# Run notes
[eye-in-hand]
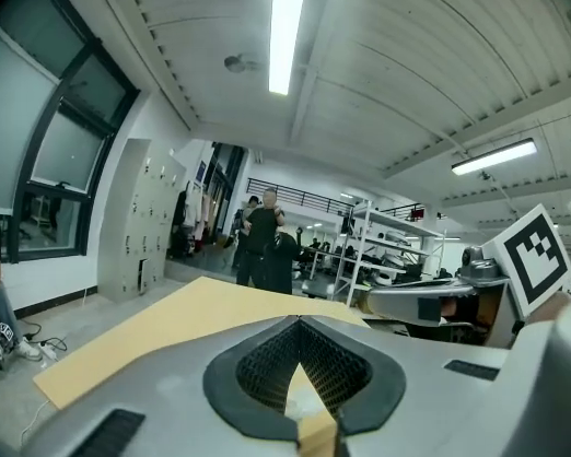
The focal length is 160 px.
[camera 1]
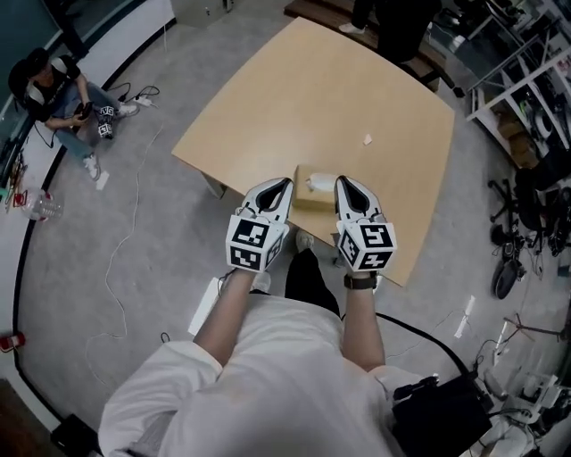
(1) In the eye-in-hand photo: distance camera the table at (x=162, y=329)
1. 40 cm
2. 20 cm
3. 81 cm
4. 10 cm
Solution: 1.
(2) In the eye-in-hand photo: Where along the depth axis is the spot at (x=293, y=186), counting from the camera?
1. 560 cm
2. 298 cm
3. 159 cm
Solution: 1.
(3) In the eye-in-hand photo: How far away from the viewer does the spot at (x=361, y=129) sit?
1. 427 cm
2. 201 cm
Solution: 2.
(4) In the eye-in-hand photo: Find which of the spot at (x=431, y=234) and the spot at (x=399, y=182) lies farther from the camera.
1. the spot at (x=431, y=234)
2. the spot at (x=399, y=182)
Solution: 2.
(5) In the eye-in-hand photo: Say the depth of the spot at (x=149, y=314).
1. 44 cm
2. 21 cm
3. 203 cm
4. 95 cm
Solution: 1.
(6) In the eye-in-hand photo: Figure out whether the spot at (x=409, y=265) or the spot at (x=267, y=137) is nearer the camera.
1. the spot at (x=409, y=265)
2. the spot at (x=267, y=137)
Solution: 1.
